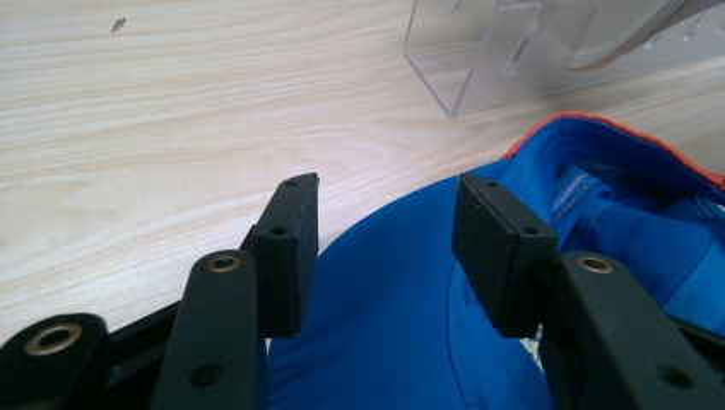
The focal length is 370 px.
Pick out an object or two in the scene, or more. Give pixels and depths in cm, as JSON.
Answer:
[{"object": "blue brim", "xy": [402, 327], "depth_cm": 14.4}]

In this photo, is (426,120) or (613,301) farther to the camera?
(426,120)

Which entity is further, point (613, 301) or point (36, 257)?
point (36, 257)

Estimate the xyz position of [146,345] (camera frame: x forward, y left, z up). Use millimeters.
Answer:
(67, 39, -26)

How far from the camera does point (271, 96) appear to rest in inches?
8.42

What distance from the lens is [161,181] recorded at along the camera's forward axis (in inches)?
6.88

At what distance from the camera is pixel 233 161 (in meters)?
0.186

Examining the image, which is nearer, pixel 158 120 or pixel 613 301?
pixel 613 301

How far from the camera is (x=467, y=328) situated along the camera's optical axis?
0.150 meters

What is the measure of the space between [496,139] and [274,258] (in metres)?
0.178

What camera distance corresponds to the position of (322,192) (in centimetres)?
18.3

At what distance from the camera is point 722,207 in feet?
0.554

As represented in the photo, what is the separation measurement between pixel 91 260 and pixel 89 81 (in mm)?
113

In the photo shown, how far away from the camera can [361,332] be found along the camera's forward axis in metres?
0.140

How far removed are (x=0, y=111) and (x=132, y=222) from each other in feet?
0.326

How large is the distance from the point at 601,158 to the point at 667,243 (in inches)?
2.21

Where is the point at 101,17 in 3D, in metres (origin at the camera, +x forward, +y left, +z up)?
(0.233, 0.166, 0.119)

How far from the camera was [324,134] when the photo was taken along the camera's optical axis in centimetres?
20.4
